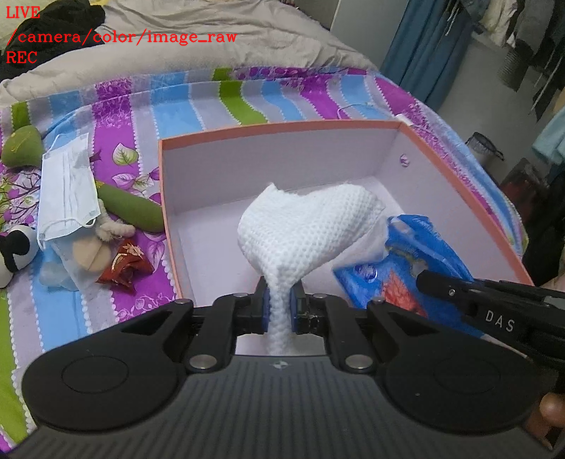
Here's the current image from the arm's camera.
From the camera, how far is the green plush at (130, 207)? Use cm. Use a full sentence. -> Looking through the camera, the green plush at (130, 207) is about 28.3 centimetres away.
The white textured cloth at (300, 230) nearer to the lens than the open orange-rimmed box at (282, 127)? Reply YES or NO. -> YES
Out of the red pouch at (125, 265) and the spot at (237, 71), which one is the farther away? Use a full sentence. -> Depth comparison of the red pouch at (125, 265) and the spot at (237, 71): the farther is the spot at (237, 71).
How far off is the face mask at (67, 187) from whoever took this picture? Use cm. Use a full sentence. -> The z-distance from the camera to the face mask at (67, 187) is 27.0 centimetres.
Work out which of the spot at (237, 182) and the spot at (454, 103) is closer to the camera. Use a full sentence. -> In the comparison between the spot at (237, 182) and the spot at (454, 103), the closer to the camera is the spot at (237, 182).
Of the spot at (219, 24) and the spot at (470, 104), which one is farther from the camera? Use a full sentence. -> Depth comparison of the spot at (470, 104) and the spot at (219, 24): the farther is the spot at (470, 104).
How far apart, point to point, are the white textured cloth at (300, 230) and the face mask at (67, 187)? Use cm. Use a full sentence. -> The 3D distance between the white textured cloth at (300, 230) and the face mask at (67, 187) comes to 32.7 centimetres.
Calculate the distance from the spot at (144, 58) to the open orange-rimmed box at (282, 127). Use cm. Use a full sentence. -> The distance of the spot at (144, 58) from the open orange-rimmed box at (282, 127) is about 40.0 centimetres.
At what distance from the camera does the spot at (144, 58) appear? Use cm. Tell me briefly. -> The depth at the spot at (144, 58) is 42.2 centimetres.
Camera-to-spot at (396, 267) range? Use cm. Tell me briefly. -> The depth at the spot at (396, 267) is 21.6 centimetres.
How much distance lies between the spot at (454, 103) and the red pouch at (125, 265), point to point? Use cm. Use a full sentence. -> Measured point to point, the spot at (454, 103) and the red pouch at (125, 265) are 240.9 centimetres apart.
